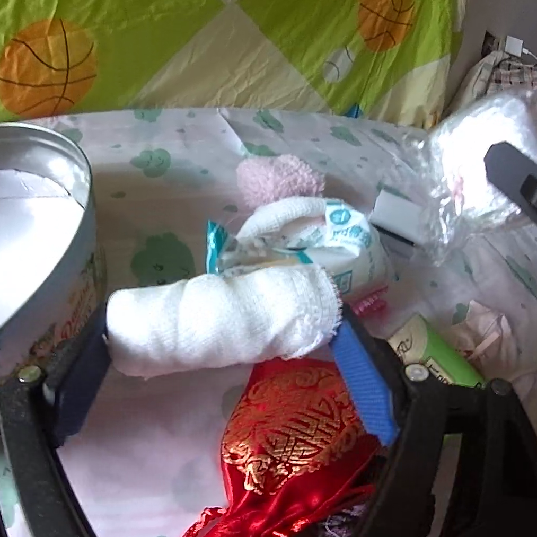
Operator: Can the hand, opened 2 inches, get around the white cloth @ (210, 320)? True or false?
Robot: true
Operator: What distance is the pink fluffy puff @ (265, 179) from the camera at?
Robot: 10.4 inches
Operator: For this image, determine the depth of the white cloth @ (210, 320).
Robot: 3.7 inches
